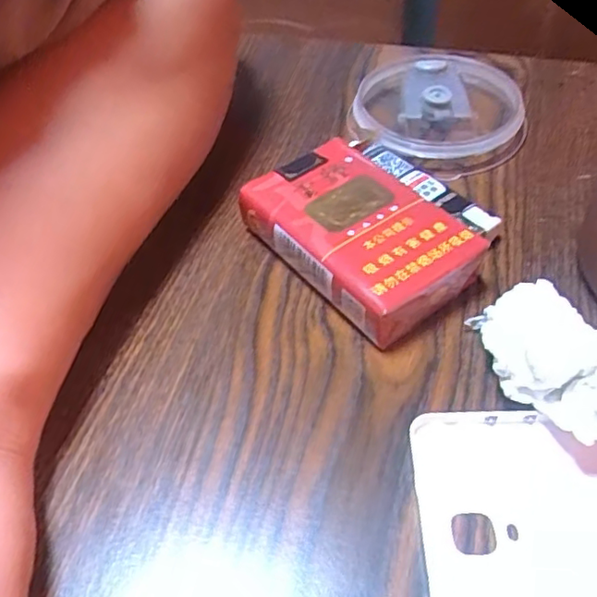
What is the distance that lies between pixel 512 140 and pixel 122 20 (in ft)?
0.572

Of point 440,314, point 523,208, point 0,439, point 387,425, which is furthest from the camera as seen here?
point 523,208

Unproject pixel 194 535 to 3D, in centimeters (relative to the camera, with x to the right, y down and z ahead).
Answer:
(-3.0, 6.9, 18.5)

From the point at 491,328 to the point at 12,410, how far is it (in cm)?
15.2

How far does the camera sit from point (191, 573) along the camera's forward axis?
7.03 inches

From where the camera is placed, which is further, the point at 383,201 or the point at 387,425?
the point at 383,201

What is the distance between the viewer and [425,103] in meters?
0.307

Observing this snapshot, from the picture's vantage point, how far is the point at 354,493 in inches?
7.48

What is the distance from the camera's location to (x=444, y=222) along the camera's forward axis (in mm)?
232

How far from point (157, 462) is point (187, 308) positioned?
65mm

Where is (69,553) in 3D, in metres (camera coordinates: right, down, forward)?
(-0.066, 0.073, 0.182)

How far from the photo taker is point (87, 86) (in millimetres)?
227

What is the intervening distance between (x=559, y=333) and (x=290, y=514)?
0.102 meters

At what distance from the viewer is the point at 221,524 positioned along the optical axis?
0.186 m

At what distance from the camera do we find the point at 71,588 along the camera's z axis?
0.176 meters

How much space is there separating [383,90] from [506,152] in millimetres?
78

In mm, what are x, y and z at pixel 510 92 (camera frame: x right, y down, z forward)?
(103, -100, 308)

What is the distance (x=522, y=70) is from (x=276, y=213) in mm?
194

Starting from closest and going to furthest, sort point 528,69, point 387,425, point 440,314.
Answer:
1. point 387,425
2. point 440,314
3. point 528,69

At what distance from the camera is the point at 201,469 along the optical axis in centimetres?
19.8

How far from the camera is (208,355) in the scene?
0.743 ft

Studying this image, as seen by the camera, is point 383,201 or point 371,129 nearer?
point 383,201

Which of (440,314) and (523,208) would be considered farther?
(523,208)
